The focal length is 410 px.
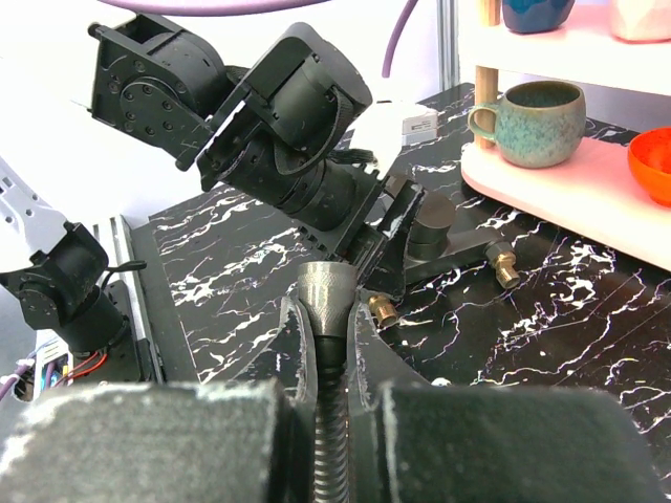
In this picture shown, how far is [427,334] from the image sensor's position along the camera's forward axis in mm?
411

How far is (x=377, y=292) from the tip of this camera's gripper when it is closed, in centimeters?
22.1

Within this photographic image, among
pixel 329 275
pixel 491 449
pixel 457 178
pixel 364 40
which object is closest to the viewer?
pixel 491 449

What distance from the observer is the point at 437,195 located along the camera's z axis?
1.400ft

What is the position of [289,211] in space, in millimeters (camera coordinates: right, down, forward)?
(-38, -34, 315)

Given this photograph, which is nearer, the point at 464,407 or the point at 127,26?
the point at 464,407

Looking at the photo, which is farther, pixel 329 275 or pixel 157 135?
pixel 157 135

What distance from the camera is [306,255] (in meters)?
0.541

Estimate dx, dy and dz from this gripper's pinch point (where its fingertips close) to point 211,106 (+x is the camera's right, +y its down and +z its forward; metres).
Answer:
(-0.082, -0.118, 0.119)

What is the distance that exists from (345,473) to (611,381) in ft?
1.028

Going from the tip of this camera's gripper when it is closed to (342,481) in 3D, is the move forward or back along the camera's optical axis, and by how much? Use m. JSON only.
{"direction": "back", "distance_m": 0.023}

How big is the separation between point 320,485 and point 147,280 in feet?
1.713

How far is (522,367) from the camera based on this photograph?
365 millimetres

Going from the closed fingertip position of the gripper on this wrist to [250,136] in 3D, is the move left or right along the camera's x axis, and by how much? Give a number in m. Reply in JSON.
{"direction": "left", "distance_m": 0.056}

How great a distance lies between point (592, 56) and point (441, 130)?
36.4 centimetres

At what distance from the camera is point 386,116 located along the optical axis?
33.0 cm

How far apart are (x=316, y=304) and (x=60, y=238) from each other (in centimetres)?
36.9

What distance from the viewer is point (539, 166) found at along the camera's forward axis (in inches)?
20.77

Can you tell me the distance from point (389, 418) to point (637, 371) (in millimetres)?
396

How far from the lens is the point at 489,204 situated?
54.7 centimetres

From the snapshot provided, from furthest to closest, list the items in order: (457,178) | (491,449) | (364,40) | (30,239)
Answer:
(364,40), (457,178), (30,239), (491,449)

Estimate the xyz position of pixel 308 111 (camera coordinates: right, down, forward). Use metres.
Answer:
(-0.019, -0.089, 0.253)

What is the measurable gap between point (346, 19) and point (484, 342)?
2.017 feet

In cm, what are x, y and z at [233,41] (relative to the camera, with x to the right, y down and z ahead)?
(-17.1, -34.5, 65.5)

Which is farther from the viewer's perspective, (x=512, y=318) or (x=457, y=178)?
(x=457, y=178)

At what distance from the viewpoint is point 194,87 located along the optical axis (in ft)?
0.820

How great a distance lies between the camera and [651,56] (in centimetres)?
34.8
